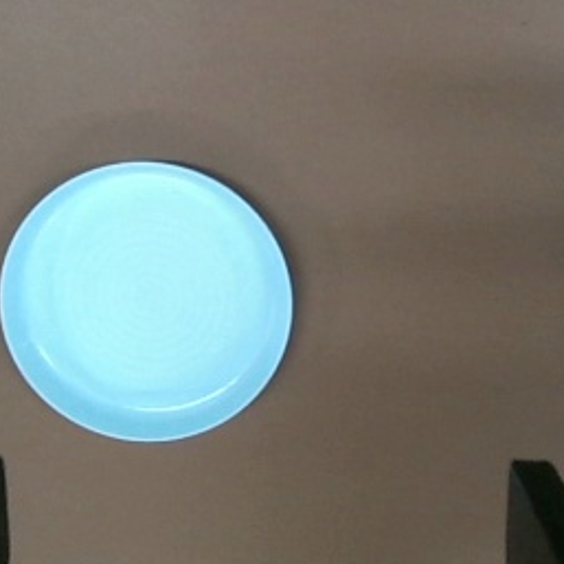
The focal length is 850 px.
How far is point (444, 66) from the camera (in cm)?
53.7
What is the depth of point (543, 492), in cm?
13.5
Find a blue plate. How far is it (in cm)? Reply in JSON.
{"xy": [143, 299], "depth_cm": 55.5}
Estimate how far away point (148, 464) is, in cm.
58.0
